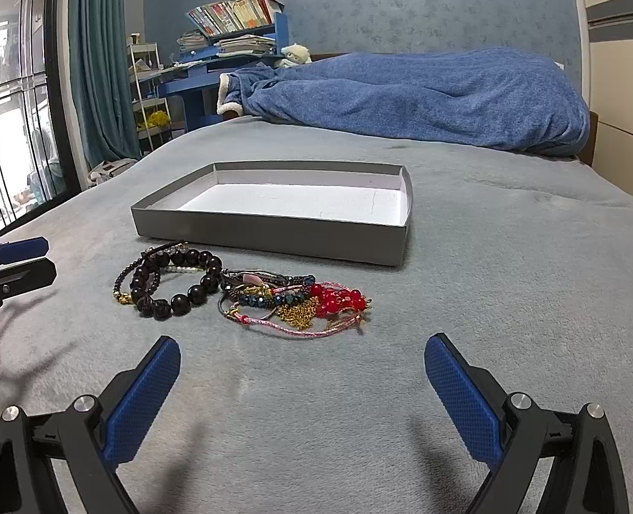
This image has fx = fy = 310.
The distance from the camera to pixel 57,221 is 37.1 centimeters.
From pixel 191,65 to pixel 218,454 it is 186.9 centimeters.
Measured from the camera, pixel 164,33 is 168.3 centimeters away.
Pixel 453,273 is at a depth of 23.9 centimeters.
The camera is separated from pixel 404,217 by 30.7 centimeters.
